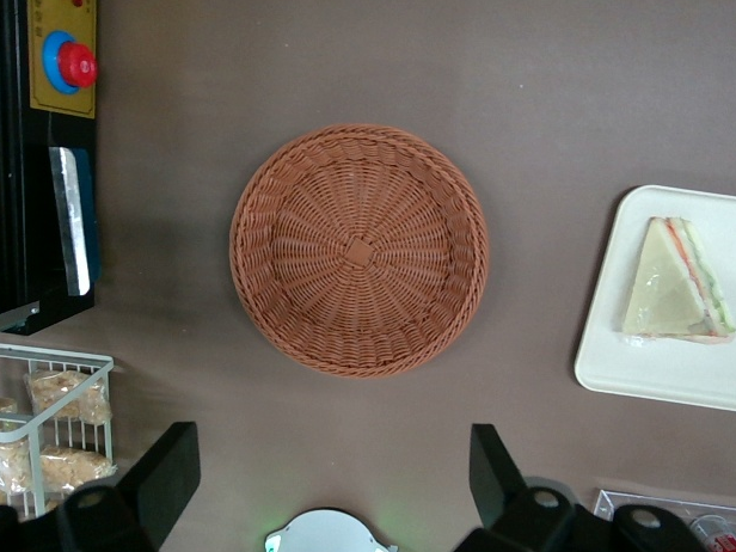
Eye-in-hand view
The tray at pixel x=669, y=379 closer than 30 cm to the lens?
no

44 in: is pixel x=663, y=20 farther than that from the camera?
no

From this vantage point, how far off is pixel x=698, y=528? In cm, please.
62.8

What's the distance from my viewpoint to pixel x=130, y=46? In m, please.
0.534

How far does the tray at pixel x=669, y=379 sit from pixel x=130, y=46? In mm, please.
776

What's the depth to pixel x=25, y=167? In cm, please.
44.7

